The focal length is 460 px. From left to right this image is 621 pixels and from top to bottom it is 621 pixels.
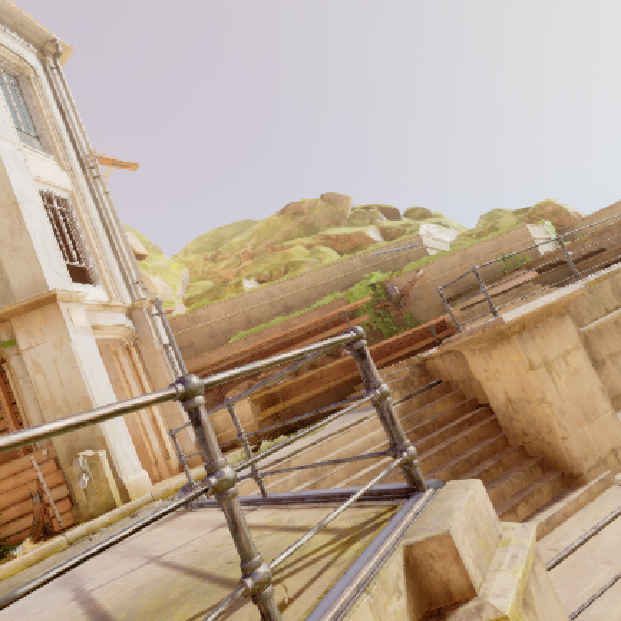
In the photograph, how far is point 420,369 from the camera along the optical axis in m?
8.90

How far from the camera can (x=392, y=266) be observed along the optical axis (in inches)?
681

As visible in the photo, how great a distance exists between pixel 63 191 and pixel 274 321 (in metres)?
6.81

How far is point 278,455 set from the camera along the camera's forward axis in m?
7.95

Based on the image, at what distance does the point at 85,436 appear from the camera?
938cm

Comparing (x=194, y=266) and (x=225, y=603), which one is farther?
(x=194, y=266)

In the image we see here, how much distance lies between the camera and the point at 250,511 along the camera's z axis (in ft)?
13.7

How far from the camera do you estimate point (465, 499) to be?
7.07 ft

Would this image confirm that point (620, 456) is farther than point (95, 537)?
No

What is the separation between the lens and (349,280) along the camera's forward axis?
16818mm

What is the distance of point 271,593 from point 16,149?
1240 centimetres

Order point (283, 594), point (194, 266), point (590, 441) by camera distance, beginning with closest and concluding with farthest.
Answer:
point (283, 594), point (590, 441), point (194, 266)

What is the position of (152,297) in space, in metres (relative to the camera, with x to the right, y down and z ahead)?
(-4.21, -0.33, 12.74)

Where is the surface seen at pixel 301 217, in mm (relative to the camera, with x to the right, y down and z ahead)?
(-451, -5886, 29426)

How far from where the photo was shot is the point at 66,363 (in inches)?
379

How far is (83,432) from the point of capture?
9397mm

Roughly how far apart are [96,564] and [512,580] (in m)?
4.62

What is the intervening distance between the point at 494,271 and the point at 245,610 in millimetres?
15118

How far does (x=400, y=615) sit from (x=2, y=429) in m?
10.3

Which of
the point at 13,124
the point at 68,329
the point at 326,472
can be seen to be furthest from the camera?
the point at 13,124

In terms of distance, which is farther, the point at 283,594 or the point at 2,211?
the point at 2,211

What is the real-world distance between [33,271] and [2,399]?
8.72 ft

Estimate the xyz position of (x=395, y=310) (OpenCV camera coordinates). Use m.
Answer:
(2.79, 0.01, 14.75)
